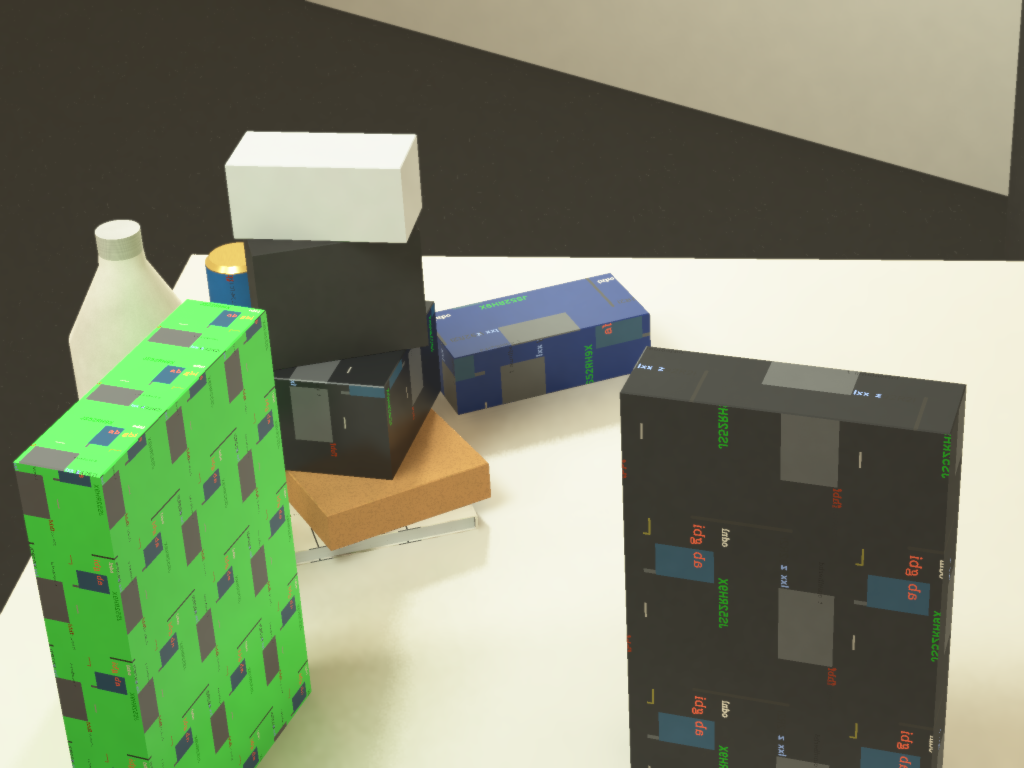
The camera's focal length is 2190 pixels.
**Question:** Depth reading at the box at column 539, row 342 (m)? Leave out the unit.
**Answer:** 1.84

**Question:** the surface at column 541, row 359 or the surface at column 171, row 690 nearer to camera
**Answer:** surface at column 171, row 690

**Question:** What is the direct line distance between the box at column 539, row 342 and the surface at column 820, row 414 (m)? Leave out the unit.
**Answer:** 0.60

